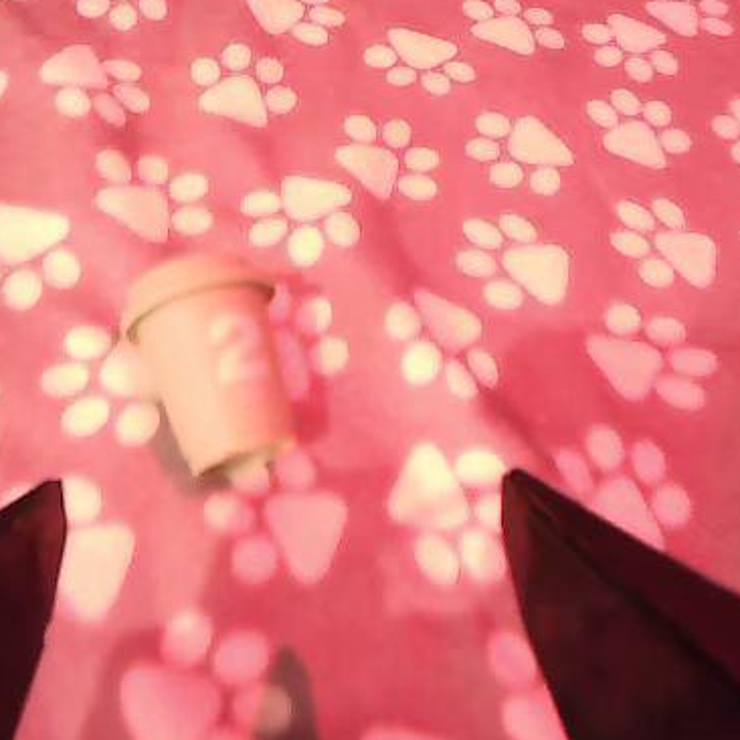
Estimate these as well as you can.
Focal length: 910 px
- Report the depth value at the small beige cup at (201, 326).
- Approximately 19.4 cm.
